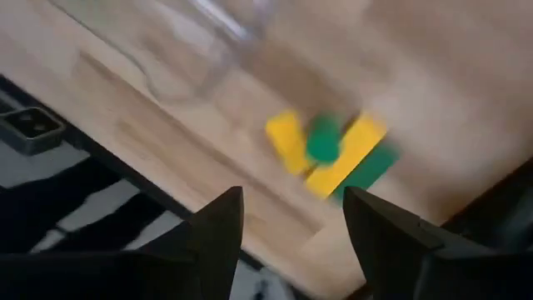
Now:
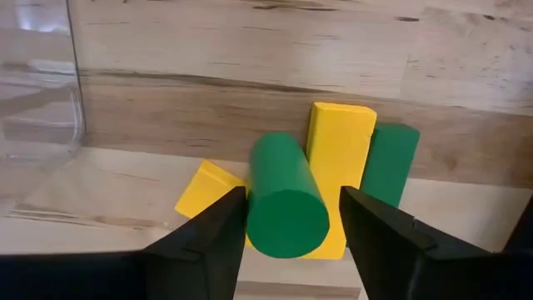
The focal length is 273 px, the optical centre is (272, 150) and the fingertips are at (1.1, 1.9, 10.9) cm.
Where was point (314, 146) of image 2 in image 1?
[344, 135]
